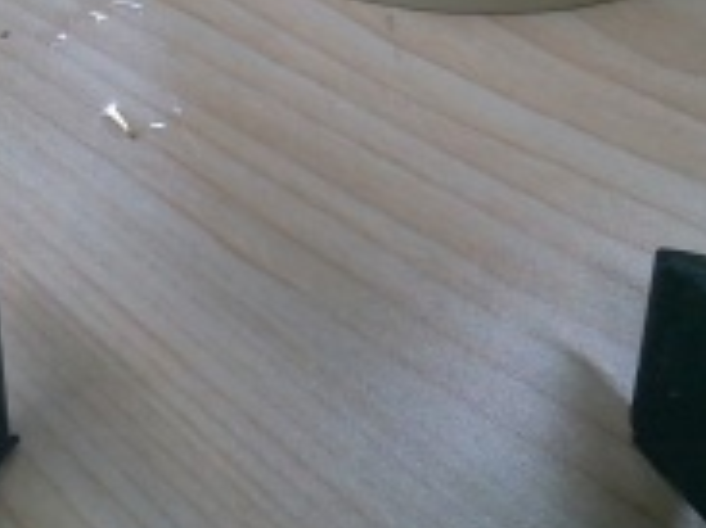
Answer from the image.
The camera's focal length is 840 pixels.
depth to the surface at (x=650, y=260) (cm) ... 12.1
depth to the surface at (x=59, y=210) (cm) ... 11.4
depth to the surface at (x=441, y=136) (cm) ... 12.7
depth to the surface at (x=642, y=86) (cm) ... 13.5
